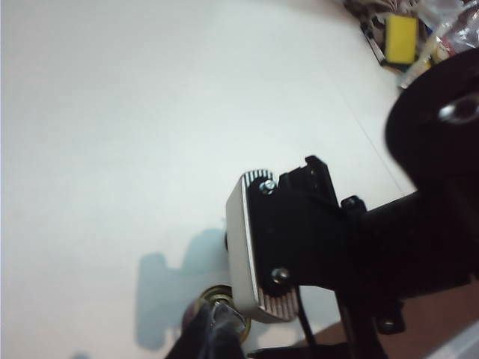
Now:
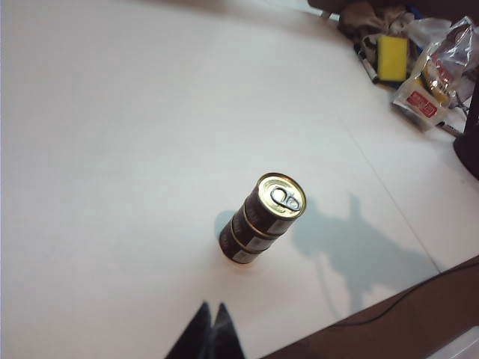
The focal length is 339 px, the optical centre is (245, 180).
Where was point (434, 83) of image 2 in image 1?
hidden
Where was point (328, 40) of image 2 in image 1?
[335, 18]
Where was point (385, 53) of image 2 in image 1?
[394, 35]
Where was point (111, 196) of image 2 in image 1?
[108, 188]
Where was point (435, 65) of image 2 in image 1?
[445, 47]
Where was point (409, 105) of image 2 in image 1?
hidden
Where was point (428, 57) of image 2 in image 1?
[438, 39]
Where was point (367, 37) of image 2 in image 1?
[375, 15]
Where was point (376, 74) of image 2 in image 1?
[383, 55]
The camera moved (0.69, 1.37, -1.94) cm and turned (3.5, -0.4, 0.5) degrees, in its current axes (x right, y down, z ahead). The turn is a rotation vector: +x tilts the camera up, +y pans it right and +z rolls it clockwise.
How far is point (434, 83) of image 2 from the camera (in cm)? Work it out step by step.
In image 1: hidden, so can't triangulate
Depth ≈ 76.6 cm
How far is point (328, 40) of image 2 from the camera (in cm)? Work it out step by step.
In image 1: (335, 18)
Lens distortion: small
With the camera's turn undone = (335, 18) rotated by (-3.5, 0.4, -0.5) degrees = (334, 42)
Parallax in x = 334 − 328 = 6 px, too small to triangulate
Depth ≈ 87.4 cm
